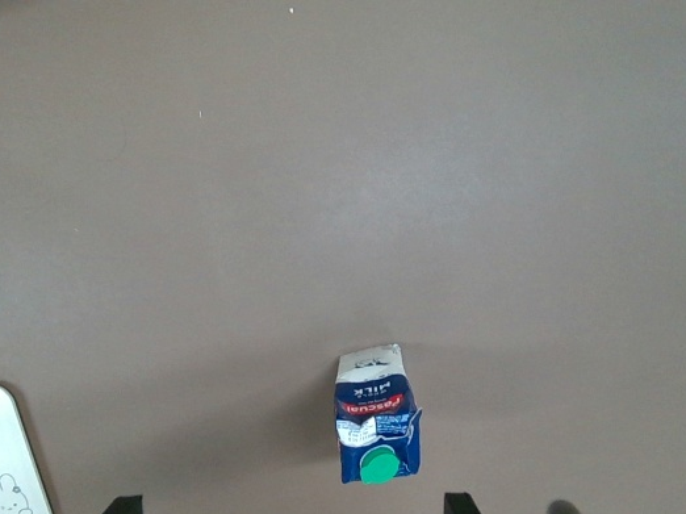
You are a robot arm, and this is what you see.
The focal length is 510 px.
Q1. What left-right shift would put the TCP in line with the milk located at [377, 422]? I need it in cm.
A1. I'd say 5.5 cm to the right.

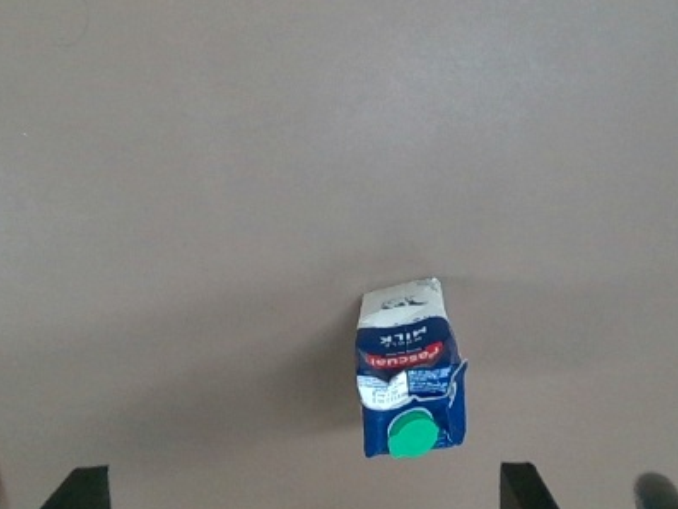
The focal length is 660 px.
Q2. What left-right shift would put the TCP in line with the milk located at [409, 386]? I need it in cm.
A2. I'd say 5.3 cm to the right.

